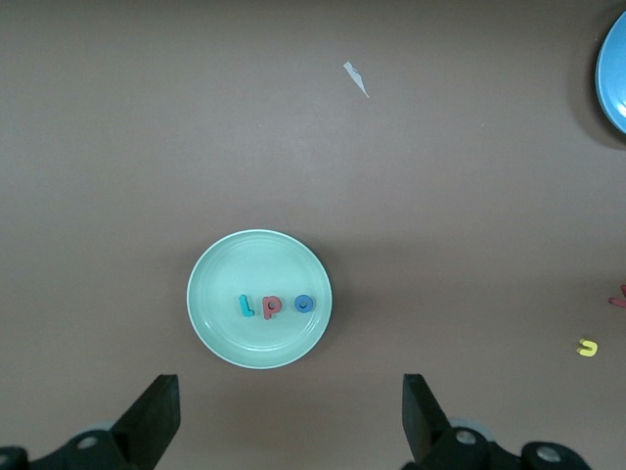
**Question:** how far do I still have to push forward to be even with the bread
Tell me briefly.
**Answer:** I don't see any bread in this image.

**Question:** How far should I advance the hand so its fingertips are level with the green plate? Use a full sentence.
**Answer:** The green plate lies ahead of the gripper tips, along the gripper axis, by 364 millimeters.

